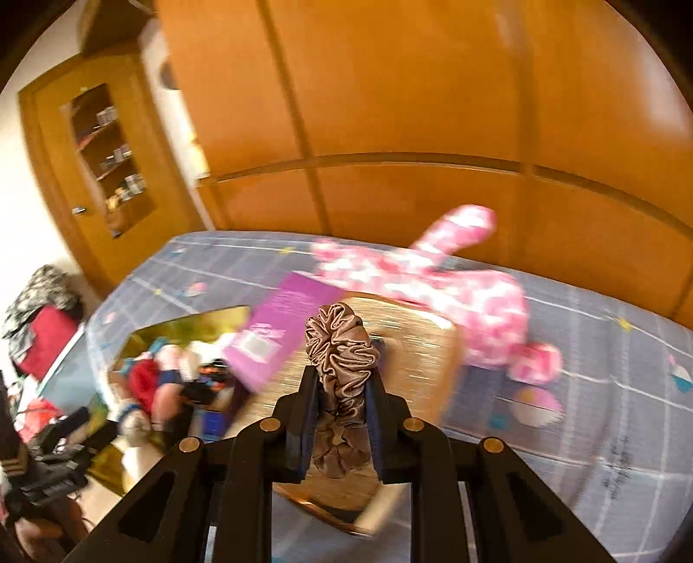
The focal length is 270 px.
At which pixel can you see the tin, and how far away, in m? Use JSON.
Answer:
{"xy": [191, 327], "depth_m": 0.376}

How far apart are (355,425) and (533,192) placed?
15.16 inches

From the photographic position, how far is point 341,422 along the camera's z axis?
0.104 metres

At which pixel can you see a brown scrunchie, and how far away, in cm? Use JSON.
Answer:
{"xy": [340, 351], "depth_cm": 11.1}

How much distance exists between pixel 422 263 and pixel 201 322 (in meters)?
0.326

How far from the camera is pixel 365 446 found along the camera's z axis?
4.11 inches

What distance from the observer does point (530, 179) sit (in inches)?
10.80

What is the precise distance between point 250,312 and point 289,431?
0.960ft

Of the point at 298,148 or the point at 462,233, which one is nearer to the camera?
the point at 462,233

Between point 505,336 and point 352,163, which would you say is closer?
point 505,336

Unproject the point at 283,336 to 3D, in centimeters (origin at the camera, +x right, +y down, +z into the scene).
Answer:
(-5.0, 2.9, 22.3)

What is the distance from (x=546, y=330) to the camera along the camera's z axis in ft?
0.879

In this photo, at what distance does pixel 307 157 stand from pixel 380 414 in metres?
0.500

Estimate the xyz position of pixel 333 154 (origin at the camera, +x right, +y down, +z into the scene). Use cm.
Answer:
(-1.3, -26.5, 42.8)

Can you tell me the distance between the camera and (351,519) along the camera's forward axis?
0.361 feet

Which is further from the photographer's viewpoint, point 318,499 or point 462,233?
point 462,233

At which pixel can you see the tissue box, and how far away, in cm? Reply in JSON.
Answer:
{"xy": [416, 355], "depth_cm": 17.4}

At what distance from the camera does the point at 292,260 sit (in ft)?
1.635

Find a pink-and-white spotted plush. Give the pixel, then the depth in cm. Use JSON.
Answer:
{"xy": [433, 282], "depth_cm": 21.9}

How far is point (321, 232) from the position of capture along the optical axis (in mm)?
580

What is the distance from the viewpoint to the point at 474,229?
222mm
